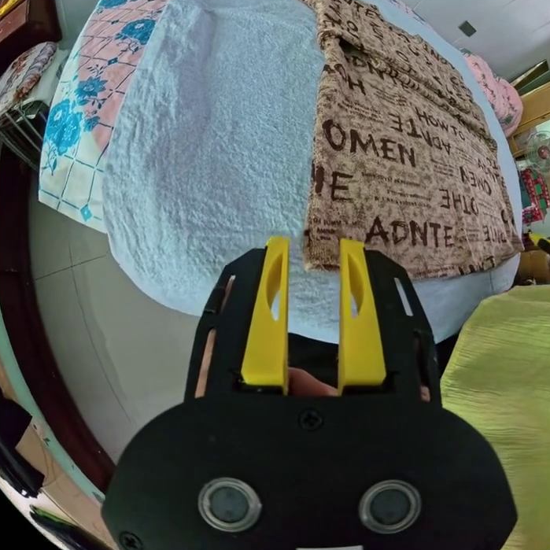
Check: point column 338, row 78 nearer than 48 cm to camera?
Yes

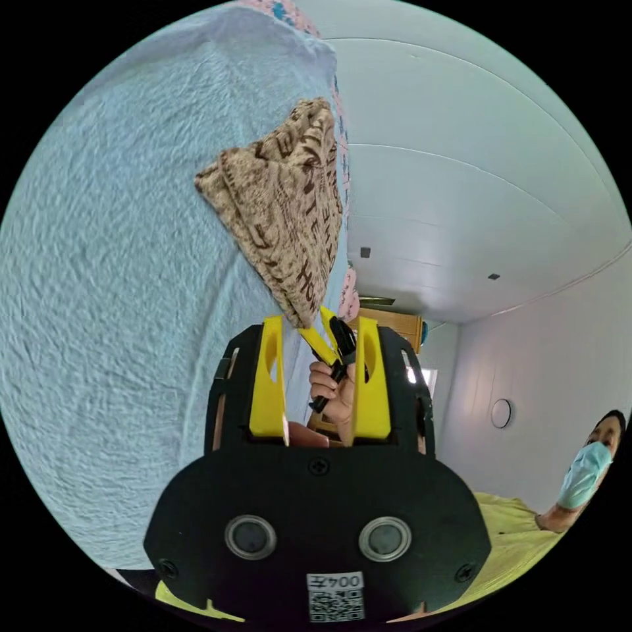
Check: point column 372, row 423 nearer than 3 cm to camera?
No

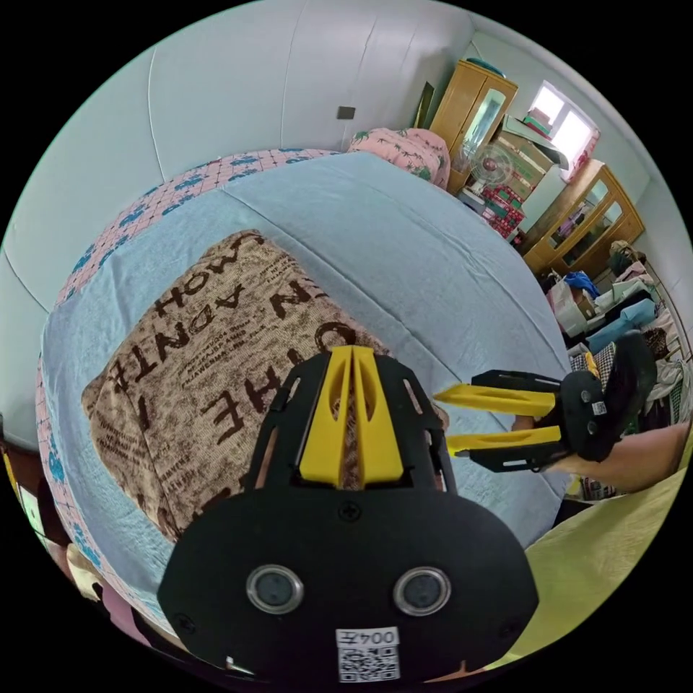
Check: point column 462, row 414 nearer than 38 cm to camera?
Yes

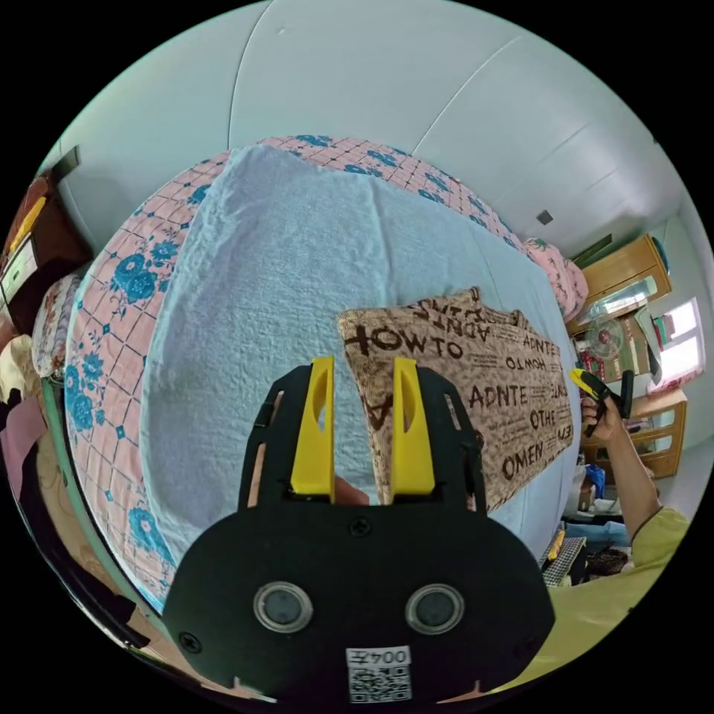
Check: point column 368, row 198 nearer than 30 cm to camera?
No

